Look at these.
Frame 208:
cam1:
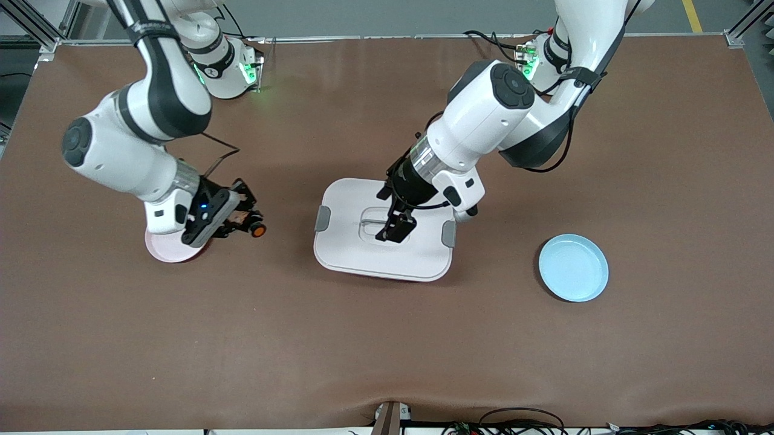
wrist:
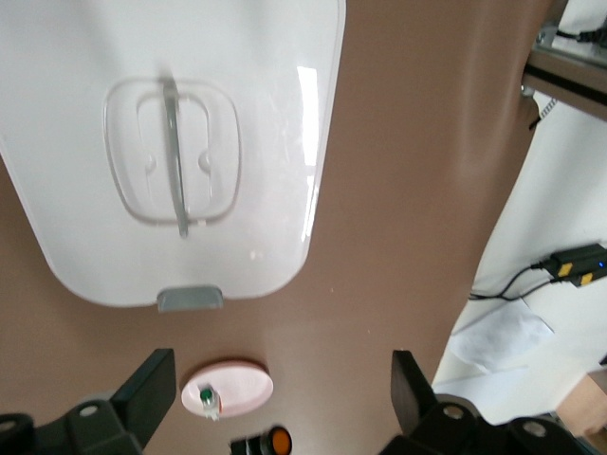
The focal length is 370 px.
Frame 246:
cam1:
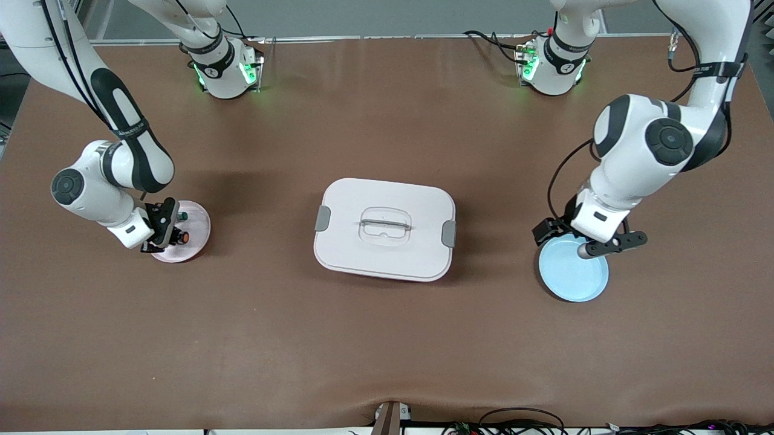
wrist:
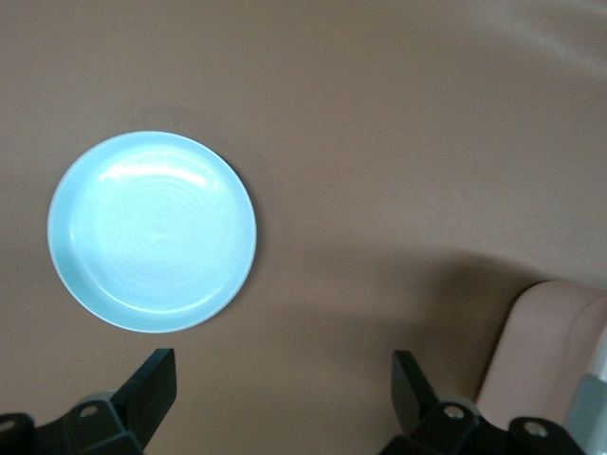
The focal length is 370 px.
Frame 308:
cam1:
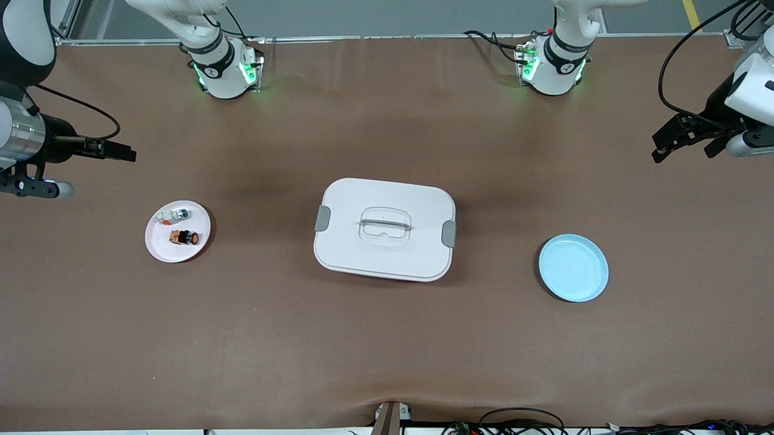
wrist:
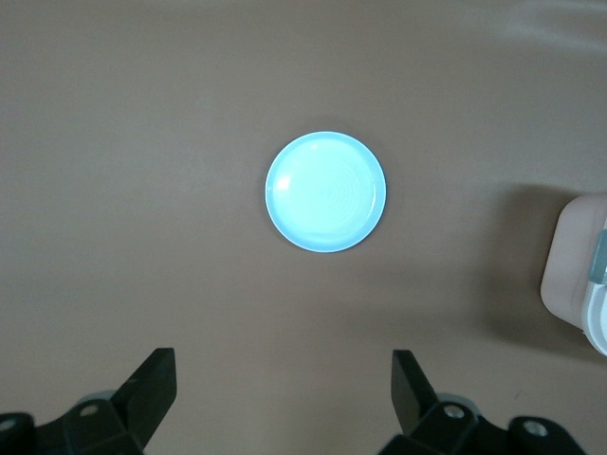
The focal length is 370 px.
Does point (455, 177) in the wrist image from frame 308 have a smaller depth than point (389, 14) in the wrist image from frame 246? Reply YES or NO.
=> NO
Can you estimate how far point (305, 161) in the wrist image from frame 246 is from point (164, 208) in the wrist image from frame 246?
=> 14.2 centimeters
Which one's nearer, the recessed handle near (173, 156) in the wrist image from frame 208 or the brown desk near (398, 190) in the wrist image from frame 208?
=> The recessed handle
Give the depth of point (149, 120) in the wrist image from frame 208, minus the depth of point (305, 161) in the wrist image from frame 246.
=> -10.1 centimeters
